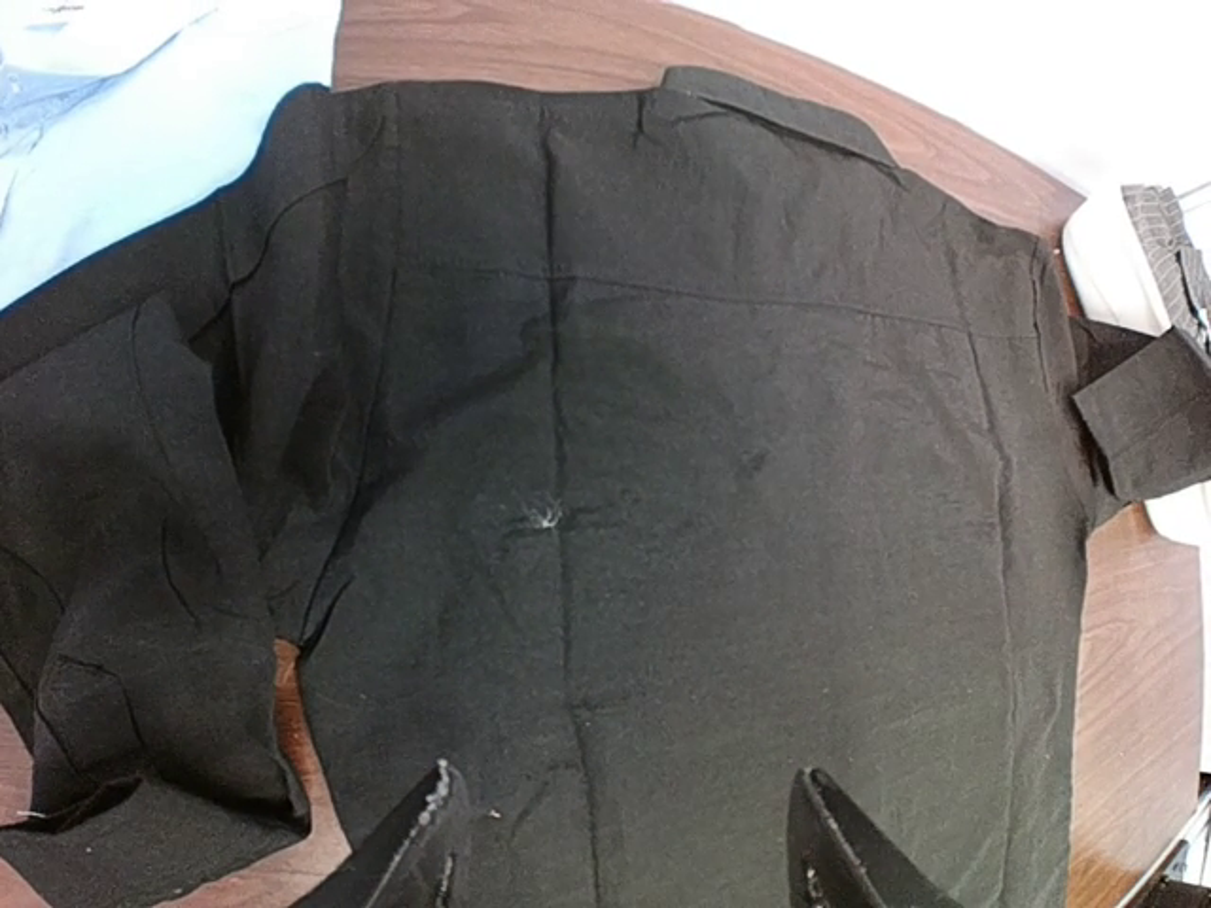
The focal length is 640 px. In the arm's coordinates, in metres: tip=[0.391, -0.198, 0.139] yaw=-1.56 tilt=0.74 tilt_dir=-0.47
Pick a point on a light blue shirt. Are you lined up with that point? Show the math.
Light blue shirt: pixel (133, 133)
Going straight down, the gripper lands at: (483, 699)
Offset right in the picture ≈ -0.154 m
Offset up in the picture ≈ 0.188 m
Picture right, in the arm's axes = (cos(yaw), sin(yaw)) = (cos(-1.56), sin(-1.56)) = (0.011, -1.000)
Picture up, in the arm's axes = (-sin(yaw), cos(yaw)) = (1.000, 0.011)
Move = offset right × picture right + offset up × picture up = -0.154 × (0.011, -1.000) + 0.188 × (1.000, 0.011) = (0.186, 0.156) m
Goal = tip + move = (0.391, -0.198) + (0.186, 0.156) = (0.577, -0.042) m
Length of the move = √(0.186² + 0.156²) = 0.243 m
Lined up (within 0.02 m)? 0.243 ≥ 0.02, so no
